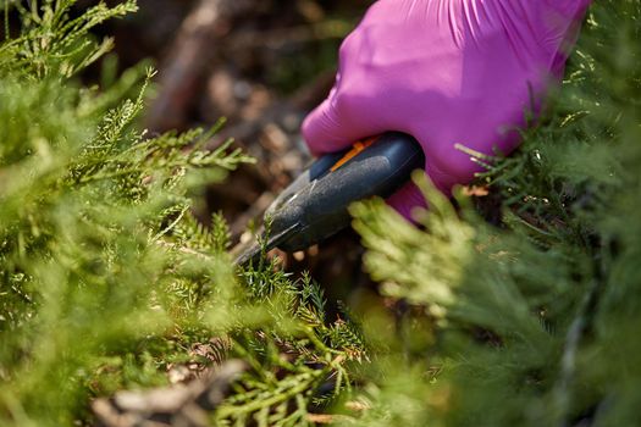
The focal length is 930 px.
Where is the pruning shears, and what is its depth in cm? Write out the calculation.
Pixel: (335, 193)
Endpoints: (235, 261), (415, 139)
Span in pixels = √((415 − 235)² + (261 − 139)²) = 217 px
Physical span ≈ 10.5 cm
Depth = focal length × physical span / span in pixels = 930 × 10.5 / 217 = 45.0 cm
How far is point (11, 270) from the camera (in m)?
0.380
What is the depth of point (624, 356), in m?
0.323
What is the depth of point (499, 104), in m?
0.422
